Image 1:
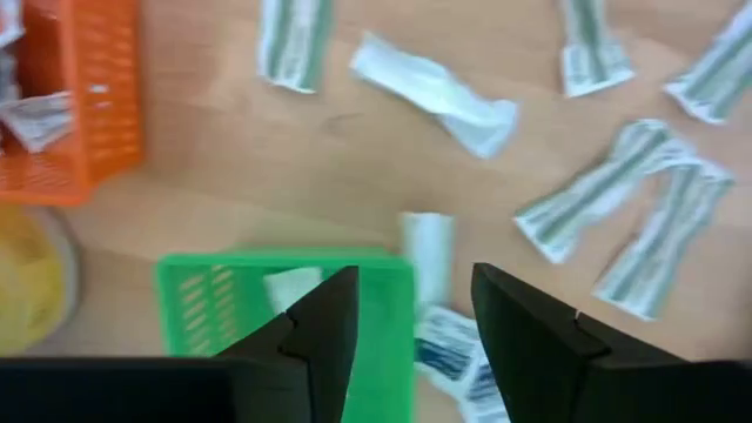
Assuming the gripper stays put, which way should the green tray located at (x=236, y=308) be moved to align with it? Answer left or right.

right

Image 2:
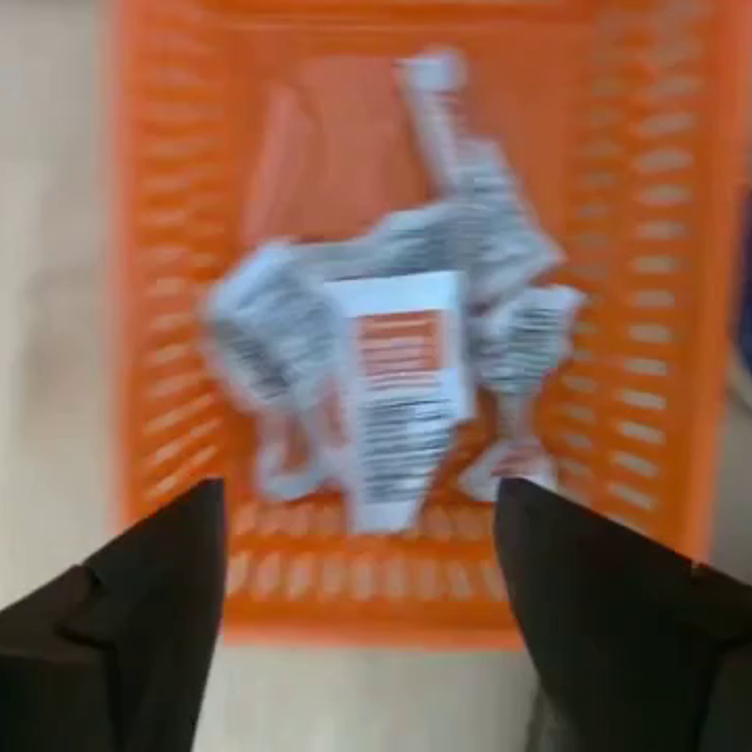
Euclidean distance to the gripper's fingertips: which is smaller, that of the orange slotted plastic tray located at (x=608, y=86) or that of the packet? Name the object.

packet

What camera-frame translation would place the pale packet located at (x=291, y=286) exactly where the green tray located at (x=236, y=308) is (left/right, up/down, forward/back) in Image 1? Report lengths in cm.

left: 3.5; down: 1.5; forward: 0.8

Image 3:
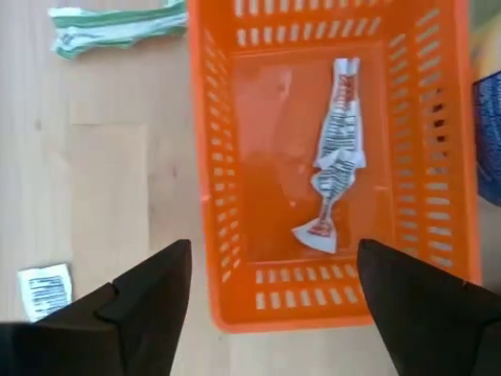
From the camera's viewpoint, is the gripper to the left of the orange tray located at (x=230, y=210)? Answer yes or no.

No

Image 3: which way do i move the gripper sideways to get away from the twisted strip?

left

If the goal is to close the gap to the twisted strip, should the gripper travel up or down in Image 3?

up

